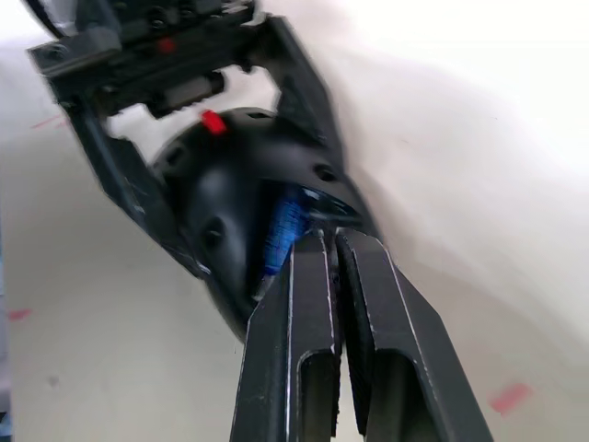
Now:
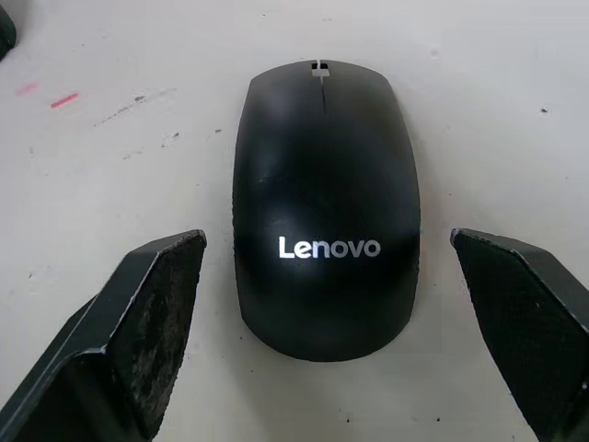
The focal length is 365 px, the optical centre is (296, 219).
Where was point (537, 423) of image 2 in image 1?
on the gripper
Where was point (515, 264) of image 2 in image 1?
on the gripper
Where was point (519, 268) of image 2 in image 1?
on the gripper
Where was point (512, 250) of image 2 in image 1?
on the gripper
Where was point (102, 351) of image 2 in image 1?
on the gripper
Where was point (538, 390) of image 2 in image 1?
on the gripper
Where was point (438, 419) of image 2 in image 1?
out of view
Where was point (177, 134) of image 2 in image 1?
out of view
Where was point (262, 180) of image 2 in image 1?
moved
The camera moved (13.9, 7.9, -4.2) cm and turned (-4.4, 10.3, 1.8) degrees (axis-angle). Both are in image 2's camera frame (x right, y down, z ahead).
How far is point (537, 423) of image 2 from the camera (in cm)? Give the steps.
Match in image 1: it moves with the camera, so can't triangulate
Depth by eye ~ 6.7 cm
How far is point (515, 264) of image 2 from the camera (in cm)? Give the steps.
Match in image 1: it moves with the camera, so can't triangulate
Depth by eye ~ 7.2 cm
